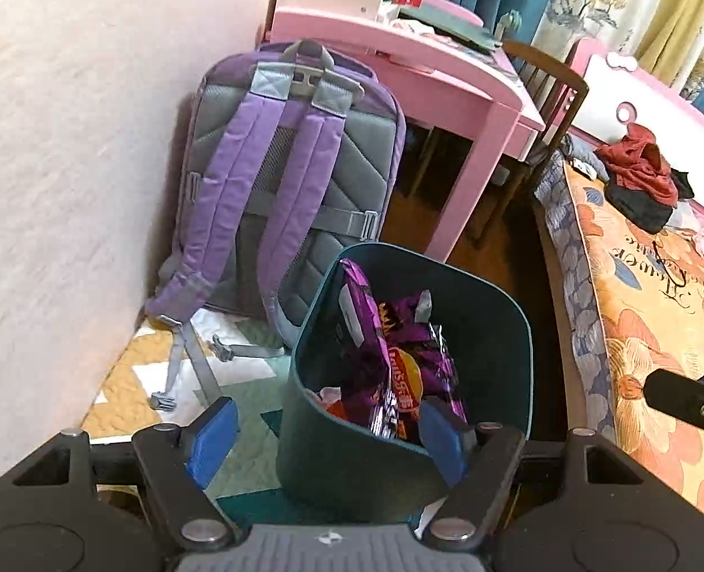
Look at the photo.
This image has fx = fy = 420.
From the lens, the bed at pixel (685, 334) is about 97.4 cm away.
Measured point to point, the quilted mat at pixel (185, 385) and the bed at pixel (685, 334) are 130.5 cm apart.
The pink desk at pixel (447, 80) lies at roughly 70.8 cm from the camera.
